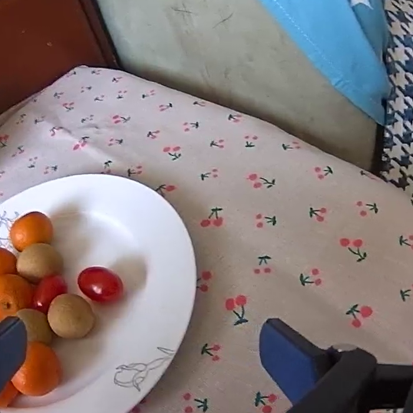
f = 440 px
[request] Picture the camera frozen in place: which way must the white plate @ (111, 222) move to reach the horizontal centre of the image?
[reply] Right
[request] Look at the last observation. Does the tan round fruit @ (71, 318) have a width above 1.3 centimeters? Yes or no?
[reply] Yes
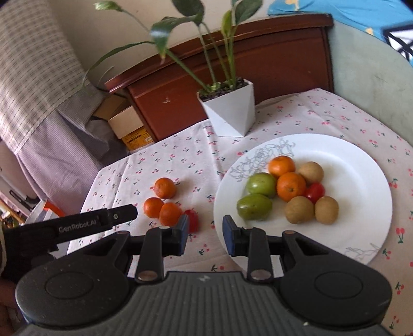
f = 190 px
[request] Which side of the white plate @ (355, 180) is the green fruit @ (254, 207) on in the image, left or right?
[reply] Left
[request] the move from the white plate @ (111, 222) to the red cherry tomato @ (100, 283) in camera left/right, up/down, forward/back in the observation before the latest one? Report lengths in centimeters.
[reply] Left: 0.2 centimeters, down: 3.4 centimeters, back: 4.8 centimeters
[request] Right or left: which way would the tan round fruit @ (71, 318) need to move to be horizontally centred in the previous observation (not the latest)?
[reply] Right
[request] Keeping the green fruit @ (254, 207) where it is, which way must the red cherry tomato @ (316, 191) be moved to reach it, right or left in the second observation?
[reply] Left
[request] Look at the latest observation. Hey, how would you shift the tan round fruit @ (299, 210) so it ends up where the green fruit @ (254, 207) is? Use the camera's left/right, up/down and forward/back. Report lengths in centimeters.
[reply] Left: 3.7 centimeters, up: 0.1 centimeters, forward: 2.2 centimeters
